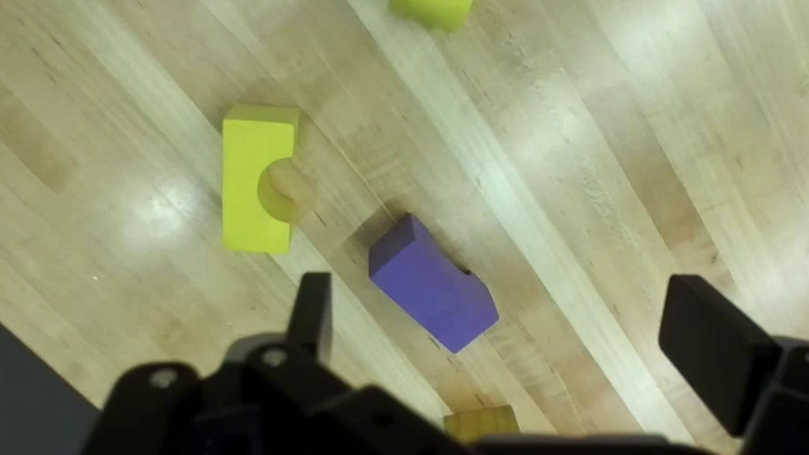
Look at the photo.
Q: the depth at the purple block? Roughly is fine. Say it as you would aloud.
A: Three hundred forty-nine millimetres
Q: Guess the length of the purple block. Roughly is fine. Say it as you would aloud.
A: Eighty-five millimetres
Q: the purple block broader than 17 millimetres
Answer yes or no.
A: Yes
